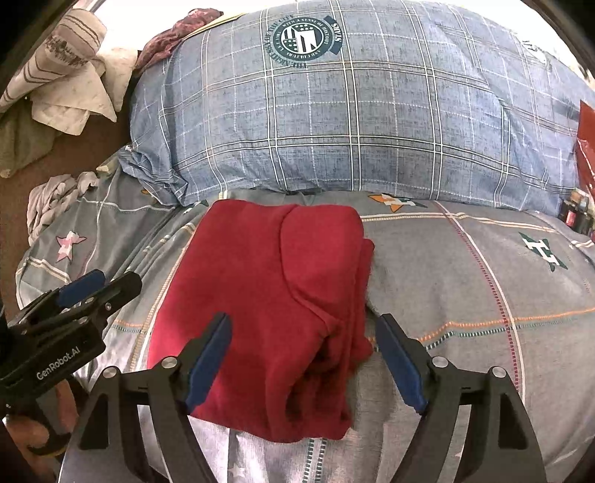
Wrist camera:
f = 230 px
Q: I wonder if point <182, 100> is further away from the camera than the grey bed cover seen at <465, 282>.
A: Yes.
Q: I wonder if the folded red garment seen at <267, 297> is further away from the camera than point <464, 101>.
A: No.
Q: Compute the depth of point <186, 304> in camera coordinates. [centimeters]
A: Looks like 17.0 cm.
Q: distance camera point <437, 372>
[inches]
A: Point <437, 372> sits about 2.4 in away.
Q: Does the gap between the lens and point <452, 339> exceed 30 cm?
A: No.
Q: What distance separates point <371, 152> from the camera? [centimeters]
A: It's 37.6 cm away.
